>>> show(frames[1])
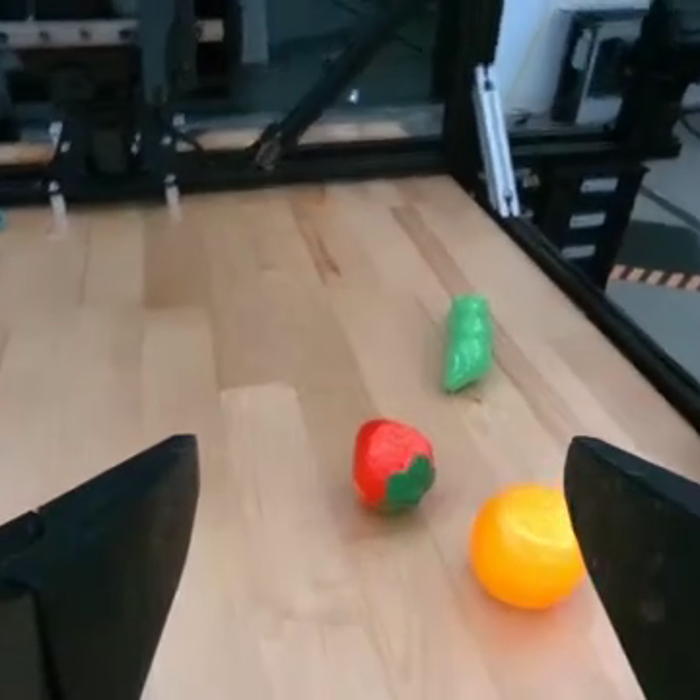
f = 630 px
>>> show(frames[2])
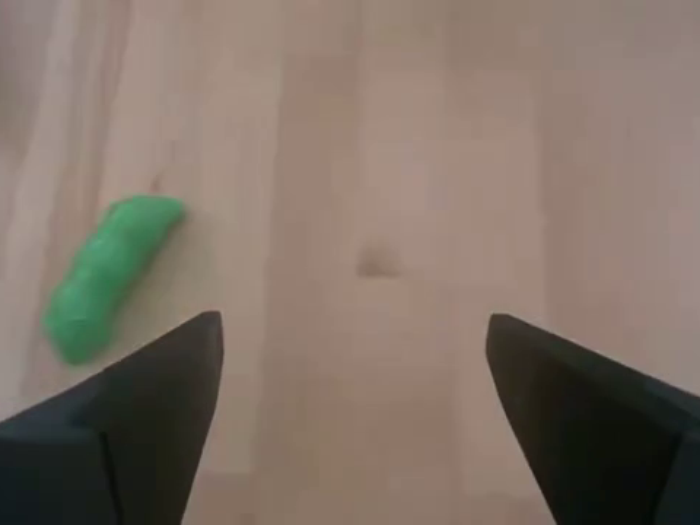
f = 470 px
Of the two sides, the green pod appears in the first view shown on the right.
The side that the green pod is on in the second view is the left.
